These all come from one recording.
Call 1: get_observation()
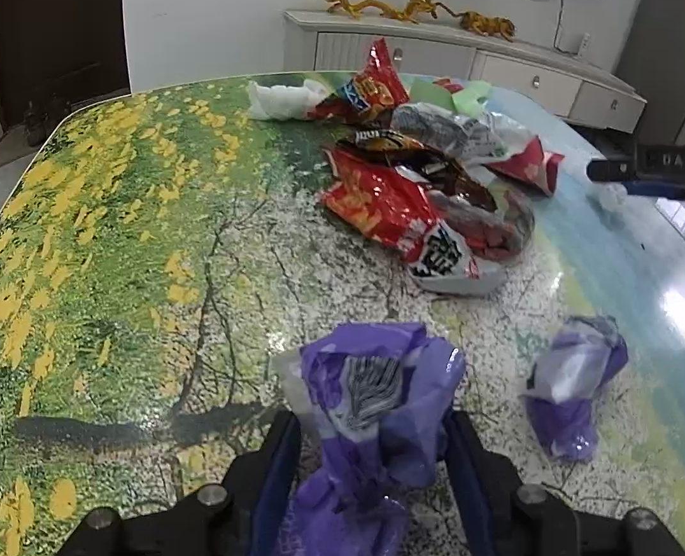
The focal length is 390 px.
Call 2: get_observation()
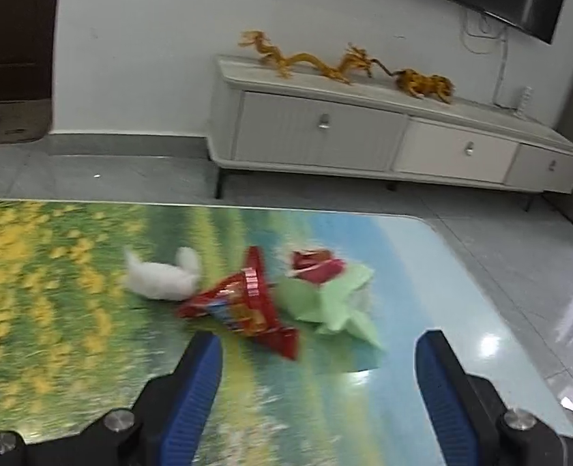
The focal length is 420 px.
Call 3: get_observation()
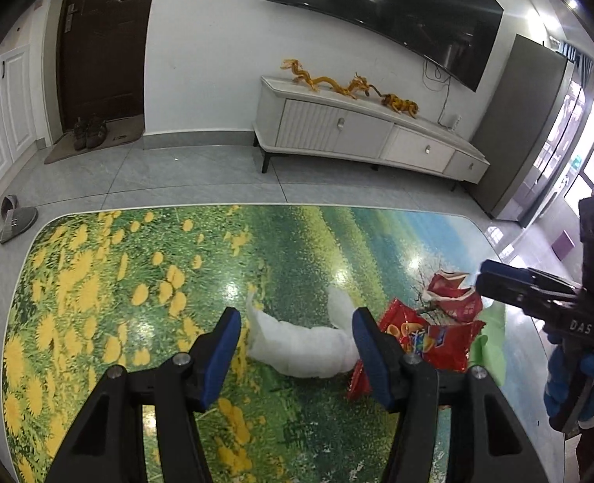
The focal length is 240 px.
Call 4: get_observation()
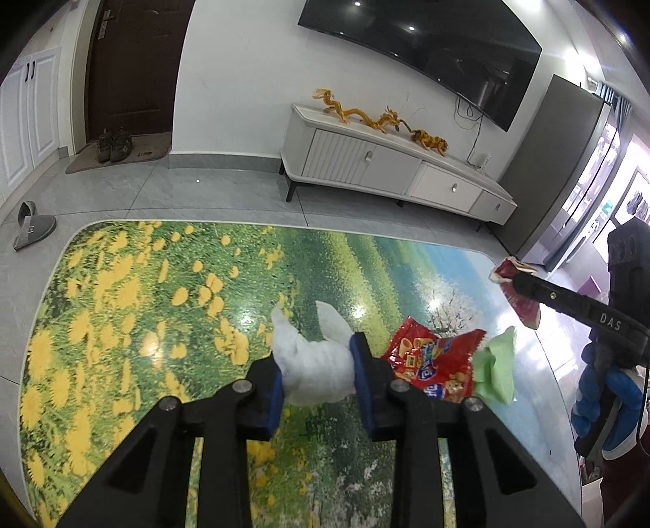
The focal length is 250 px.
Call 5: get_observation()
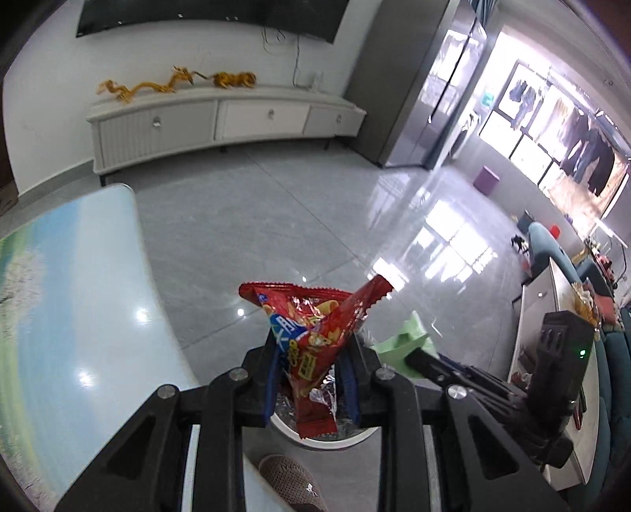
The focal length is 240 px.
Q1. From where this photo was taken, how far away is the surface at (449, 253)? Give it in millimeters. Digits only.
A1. 1313

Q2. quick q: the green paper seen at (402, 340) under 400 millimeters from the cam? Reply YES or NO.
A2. YES

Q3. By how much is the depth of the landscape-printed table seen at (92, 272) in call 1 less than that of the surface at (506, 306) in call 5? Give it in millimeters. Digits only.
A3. 1001

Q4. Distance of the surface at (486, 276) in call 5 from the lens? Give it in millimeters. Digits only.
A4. 1314

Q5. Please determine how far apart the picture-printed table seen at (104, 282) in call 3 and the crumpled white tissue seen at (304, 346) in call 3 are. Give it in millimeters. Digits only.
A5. 146

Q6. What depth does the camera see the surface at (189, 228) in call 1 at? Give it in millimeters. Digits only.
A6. 207

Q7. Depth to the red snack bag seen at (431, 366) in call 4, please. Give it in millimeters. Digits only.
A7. 146

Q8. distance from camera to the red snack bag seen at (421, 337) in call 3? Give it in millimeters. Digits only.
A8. 130

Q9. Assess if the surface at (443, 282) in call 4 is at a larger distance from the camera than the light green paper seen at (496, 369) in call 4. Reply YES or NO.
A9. YES

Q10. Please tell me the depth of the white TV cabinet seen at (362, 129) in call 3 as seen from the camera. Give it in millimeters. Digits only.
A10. 1051

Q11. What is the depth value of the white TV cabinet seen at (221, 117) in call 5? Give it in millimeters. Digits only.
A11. 997

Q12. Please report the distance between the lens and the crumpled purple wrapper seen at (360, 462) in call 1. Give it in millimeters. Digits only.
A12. 90

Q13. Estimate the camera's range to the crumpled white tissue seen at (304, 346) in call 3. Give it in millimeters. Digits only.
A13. 116

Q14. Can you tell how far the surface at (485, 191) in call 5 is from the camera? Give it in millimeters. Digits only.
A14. 2792

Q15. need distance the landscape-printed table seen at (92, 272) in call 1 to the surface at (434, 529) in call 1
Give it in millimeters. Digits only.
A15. 202

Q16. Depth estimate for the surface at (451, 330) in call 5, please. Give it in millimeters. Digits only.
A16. 908

